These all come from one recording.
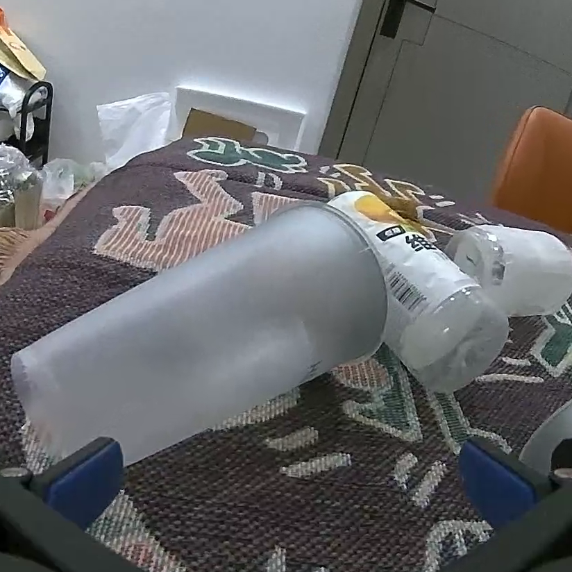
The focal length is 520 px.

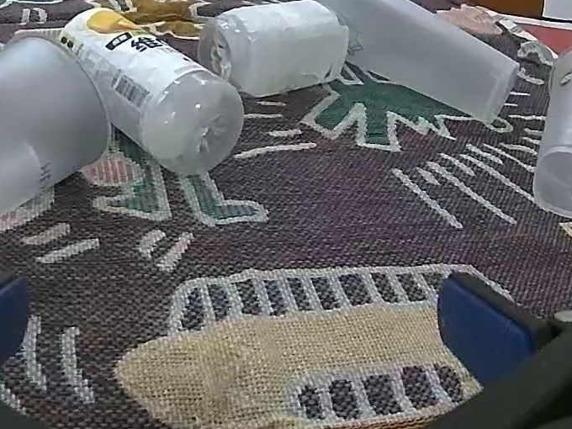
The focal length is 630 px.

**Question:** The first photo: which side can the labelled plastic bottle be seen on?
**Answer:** right

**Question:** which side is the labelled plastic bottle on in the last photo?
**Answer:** left

